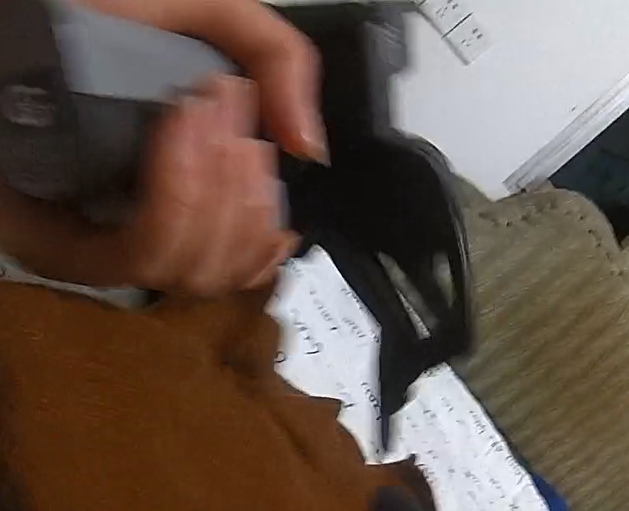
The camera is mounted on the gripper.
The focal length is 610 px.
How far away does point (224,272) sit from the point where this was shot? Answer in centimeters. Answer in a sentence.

The depth is 16.1 centimetres.

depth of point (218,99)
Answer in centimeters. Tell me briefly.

13.9 centimetres or so.

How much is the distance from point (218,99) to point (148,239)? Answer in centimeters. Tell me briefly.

~3.7 centimetres

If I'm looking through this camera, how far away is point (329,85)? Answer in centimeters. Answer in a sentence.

Point (329,85) sits about 19.3 centimetres away.

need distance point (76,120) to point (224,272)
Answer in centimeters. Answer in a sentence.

It's about 6.5 centimetres.

